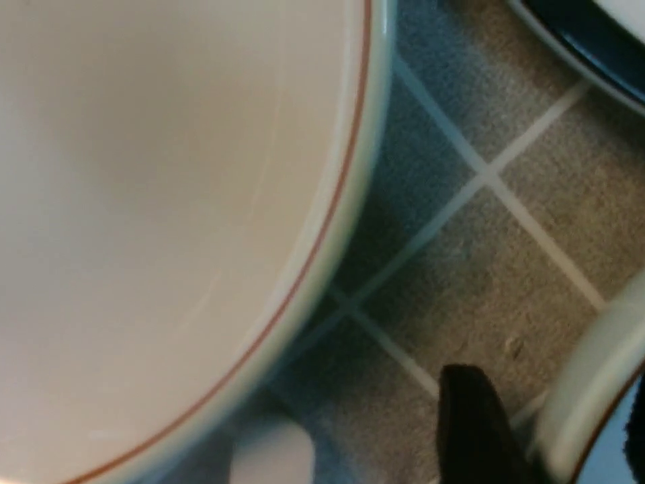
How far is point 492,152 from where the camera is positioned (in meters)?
0.121

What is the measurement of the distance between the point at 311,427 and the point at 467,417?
5.0 cm

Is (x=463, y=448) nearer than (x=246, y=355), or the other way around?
(x=463, y=448)

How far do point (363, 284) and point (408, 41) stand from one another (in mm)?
49

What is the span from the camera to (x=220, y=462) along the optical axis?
132mm

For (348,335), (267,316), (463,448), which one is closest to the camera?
(463,448)

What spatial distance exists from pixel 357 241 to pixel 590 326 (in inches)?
2.07

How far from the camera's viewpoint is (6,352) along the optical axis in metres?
0.118

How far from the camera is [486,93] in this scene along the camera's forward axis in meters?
0.119

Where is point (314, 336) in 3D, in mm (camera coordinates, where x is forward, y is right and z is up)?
(129, -2, -20)

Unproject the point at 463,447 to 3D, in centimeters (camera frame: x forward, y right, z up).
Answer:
(8.7, 2.0, -3.0)

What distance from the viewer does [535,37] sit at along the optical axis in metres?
0.117

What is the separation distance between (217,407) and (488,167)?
0.230 ft

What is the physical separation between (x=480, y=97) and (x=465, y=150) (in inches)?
0.42

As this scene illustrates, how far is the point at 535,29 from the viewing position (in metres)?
0.116

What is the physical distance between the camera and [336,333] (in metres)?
0.128

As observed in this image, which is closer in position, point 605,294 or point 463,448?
point 463,448

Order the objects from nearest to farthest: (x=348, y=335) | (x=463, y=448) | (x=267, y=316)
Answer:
(x=463, y=448) → (x=267, y=316) → (x=348, y=335)

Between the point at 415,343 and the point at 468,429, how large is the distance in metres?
0.040

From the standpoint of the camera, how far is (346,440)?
0.134 metres

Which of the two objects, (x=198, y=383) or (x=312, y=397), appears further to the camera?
(x=312, y=397)

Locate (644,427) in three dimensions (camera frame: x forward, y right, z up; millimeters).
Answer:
(110, 59, -34)

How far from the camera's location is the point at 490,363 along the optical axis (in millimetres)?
131
